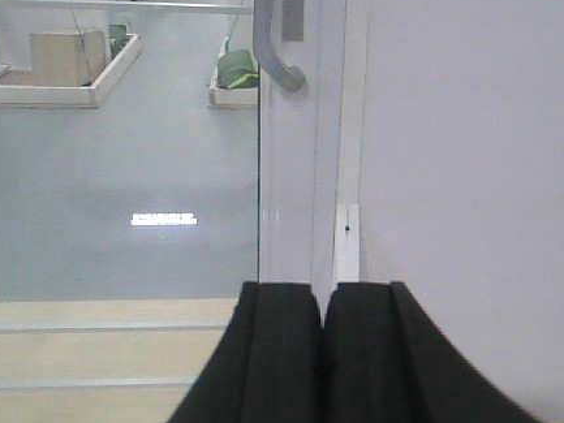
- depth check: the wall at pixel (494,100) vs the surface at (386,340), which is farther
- The wall at pixel (494,100) sits farther back.
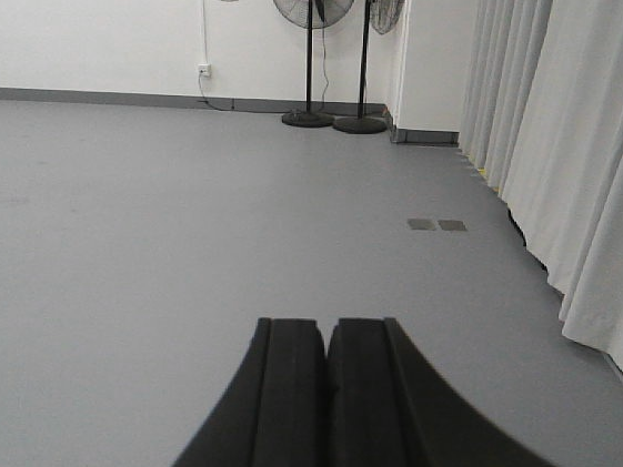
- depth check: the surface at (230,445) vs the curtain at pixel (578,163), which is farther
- The curtain at pixel (578,163) sits farther back.
